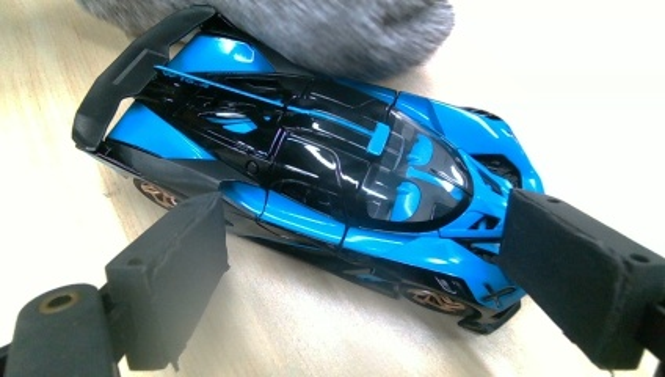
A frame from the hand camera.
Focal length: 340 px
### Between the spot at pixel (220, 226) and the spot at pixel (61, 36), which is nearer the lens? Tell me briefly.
Should be the spot at pixel (220, 226).

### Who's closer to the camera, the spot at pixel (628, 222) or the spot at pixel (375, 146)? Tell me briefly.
Pretty sure it's the spot at pixel (375, 146).

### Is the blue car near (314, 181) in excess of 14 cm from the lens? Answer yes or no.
no

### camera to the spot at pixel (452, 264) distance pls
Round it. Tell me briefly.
The camera is 9 cm from the spot at pixel (452, 264).

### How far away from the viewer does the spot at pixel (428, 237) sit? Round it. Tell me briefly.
I'd estimate 9 cm.

